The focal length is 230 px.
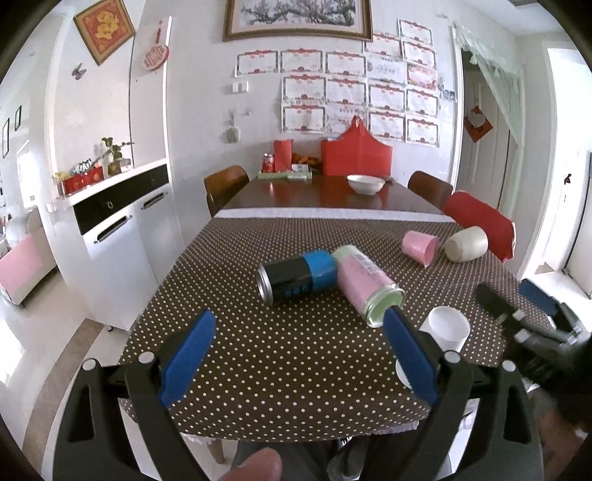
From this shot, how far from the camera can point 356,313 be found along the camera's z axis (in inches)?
13.07

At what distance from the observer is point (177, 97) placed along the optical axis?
1.169 metres

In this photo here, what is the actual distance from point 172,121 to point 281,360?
1673 millimetres

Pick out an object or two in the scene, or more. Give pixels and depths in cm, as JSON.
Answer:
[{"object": "beige cup", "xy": [466, 244], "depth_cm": 41.0}, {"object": "tablecloth", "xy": [259, 352], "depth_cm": 26.9}, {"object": "white bowl", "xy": [365, 183], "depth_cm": 89.3}, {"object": "pink cup", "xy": [420, 246], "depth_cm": 42.2}, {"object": "white cabinet", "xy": [111, 229], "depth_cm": 88.2}]

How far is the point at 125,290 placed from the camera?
3.270 feet

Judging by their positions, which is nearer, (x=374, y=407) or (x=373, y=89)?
(x=374, y=407)

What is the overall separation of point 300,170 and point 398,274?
1016 millimetres

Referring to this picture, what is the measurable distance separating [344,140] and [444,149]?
85.2 cm

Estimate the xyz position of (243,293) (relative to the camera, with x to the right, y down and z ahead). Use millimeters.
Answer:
(-92, 77, 372)

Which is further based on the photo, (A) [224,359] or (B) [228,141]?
(B) [228,141]

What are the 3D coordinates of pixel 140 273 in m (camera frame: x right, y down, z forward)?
(-0.962, 0.162, 1.150)

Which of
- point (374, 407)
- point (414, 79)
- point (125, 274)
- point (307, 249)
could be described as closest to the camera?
point (374, 407)

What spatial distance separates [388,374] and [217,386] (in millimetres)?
206

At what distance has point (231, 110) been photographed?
1244mm

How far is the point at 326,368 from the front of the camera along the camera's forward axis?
9.74 inches

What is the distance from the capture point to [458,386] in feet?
0.162

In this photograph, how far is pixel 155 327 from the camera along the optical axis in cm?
28.6

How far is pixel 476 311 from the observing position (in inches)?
12.09
